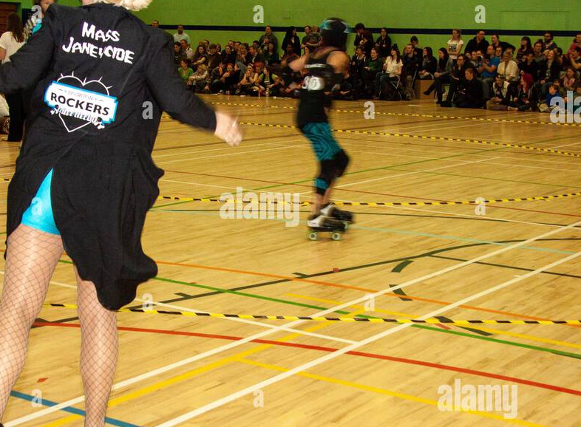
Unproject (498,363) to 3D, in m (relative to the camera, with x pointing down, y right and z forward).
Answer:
(0.71, 0.99, 4.55)

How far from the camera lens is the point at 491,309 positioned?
5.49 meters

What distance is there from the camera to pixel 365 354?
460 centimetres

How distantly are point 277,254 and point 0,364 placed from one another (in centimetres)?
396

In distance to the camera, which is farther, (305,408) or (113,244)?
(305,408)

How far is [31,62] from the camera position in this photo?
2.89 metres

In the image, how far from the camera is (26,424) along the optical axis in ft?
11.8

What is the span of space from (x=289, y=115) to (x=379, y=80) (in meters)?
5.28

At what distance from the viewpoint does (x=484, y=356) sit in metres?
4.64

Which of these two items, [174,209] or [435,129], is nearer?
[174,209]

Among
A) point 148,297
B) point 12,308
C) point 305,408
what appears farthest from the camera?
point 148,297

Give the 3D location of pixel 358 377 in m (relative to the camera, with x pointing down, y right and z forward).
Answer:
(0.74, 0.31, 4.28)

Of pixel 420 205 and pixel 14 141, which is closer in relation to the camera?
pixel 420 205

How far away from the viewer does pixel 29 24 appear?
10501mm

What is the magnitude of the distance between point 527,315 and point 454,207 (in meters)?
3.59

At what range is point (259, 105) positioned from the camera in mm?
21335

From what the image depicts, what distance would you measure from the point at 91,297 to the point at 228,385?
124 cm

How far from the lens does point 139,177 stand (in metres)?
2.96

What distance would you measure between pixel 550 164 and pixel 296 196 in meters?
4.54

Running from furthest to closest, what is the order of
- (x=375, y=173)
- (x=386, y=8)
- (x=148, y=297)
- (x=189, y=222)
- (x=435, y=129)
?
(x=386, y=8), (x=435, y=129), (x=375, y=173), (x=189, y=222), (x=148, y=297)

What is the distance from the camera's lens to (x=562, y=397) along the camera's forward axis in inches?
162

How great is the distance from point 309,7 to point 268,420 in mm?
23695

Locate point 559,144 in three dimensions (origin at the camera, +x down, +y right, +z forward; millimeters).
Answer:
(-1052, 4098, 14703)
